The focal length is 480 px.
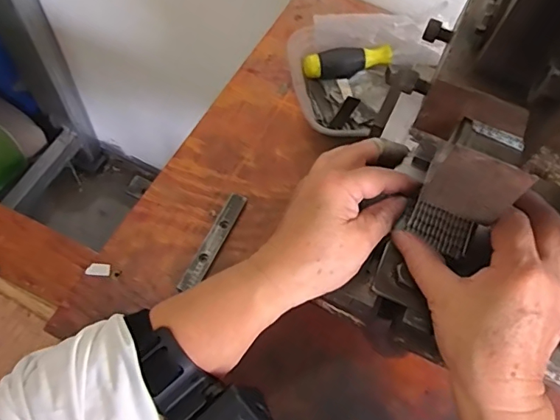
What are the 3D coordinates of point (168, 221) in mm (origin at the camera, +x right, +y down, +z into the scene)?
(-101, 10, 429)

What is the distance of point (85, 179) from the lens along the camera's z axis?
50.28 inches

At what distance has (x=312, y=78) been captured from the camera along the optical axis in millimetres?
512

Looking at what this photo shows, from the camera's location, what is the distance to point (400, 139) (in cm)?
37.0

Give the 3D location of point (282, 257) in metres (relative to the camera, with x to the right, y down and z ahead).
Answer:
(0.001, 0.028, 0.282)

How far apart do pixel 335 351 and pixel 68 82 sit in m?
0.946

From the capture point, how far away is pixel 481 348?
0.254 metres

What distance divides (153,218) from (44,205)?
0.927 meters

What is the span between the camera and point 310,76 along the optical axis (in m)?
0.507

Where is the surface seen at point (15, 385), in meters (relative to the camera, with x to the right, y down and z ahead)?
(-0.147, 0.098, 0.263)

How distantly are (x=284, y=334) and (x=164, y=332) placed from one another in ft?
0.453

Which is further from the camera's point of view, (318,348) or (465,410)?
(318,348)

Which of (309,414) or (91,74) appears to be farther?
(91,74)

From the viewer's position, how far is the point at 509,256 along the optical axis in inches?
10.36

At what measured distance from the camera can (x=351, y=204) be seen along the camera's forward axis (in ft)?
0.971

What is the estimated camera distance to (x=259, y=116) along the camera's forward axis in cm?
49.2

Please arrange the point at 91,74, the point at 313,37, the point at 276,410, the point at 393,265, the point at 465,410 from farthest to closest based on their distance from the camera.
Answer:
the point at 91,74 > the point at 313,37 > the point at 276,410 > the point at 393,265 > the point at 465,410

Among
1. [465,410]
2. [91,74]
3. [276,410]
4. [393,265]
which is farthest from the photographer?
[91,74]

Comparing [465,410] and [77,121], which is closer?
[465,410]

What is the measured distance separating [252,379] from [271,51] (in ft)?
1.165

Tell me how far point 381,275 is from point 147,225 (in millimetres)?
217

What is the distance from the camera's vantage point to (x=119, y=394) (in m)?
0.256

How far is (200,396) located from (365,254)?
0.426ft
